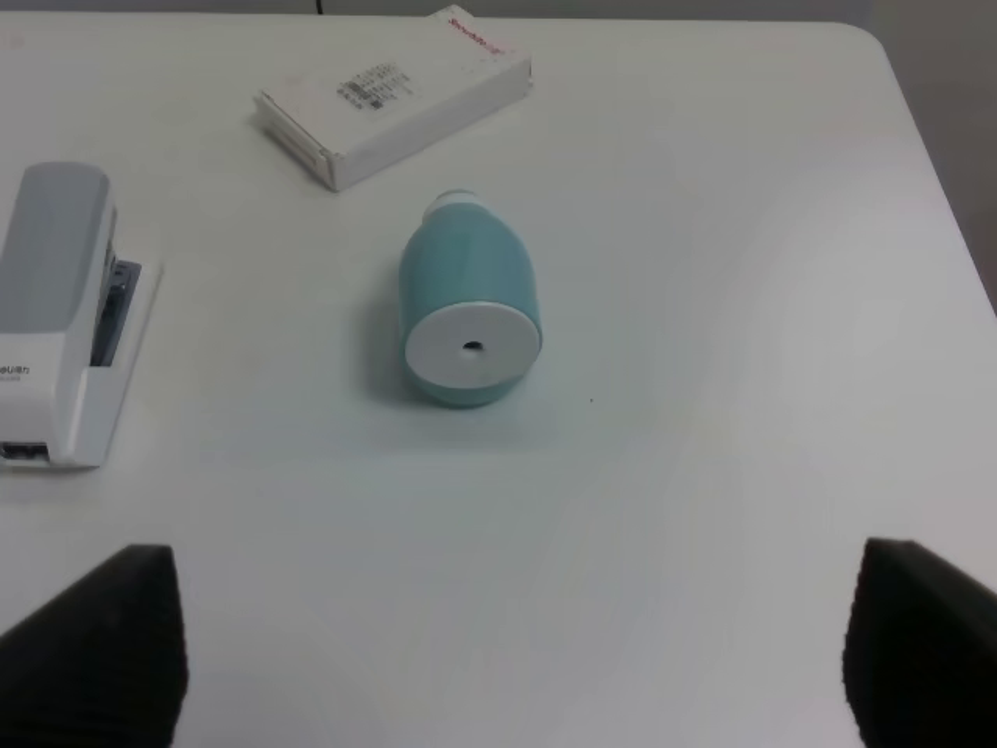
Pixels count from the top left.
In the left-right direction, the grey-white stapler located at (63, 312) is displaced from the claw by 18.1 cm left.
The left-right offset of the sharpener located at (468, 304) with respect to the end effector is 1.5 cm left.
